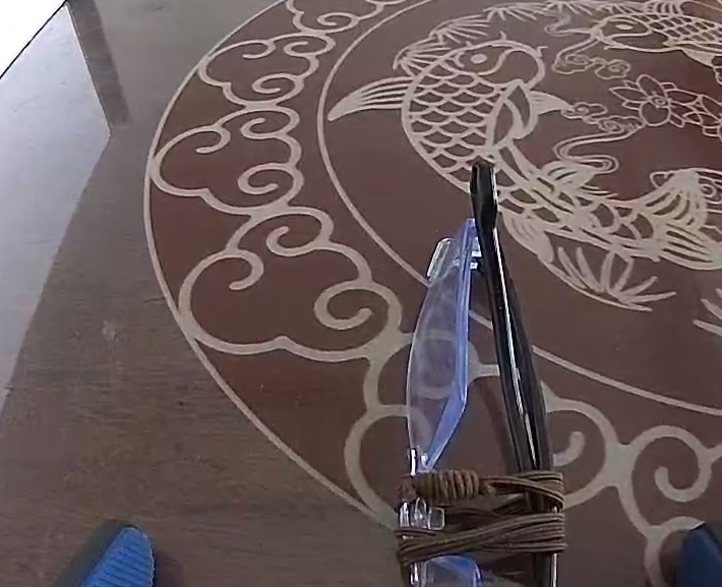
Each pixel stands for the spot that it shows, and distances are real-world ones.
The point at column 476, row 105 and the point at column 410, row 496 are 14cm apart.
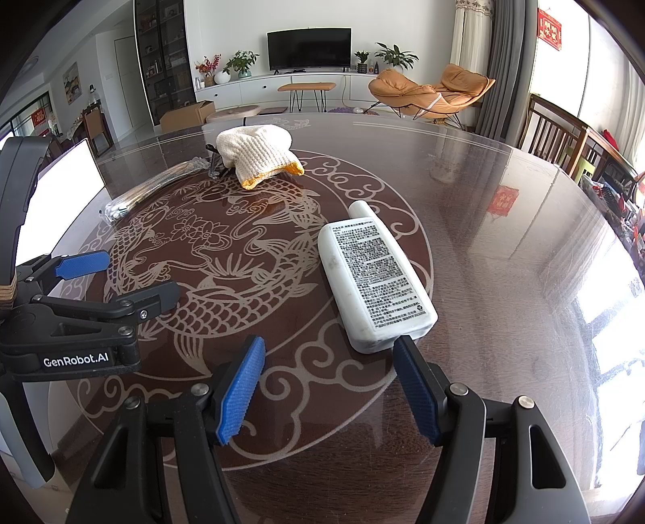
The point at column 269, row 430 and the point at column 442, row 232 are 18cm apart.
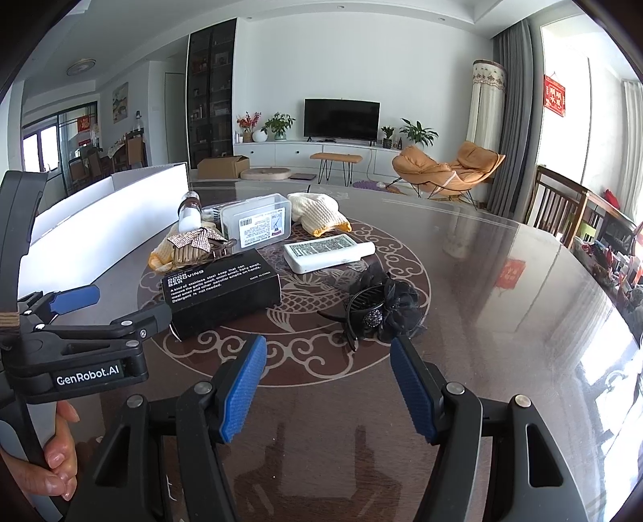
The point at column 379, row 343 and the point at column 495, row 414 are 14cm apart.
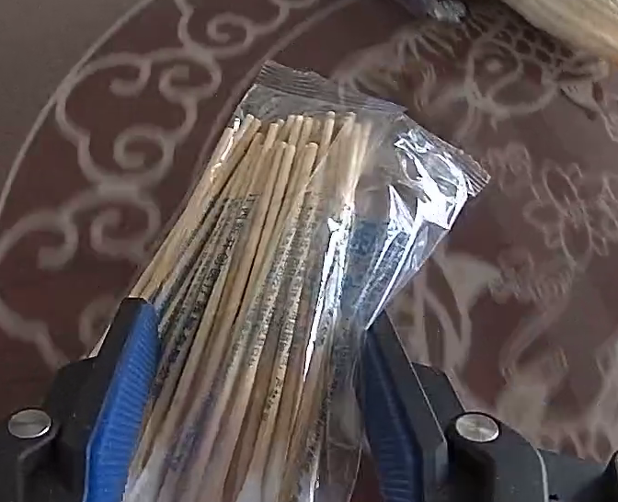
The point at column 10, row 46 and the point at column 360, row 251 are 14cm apart.
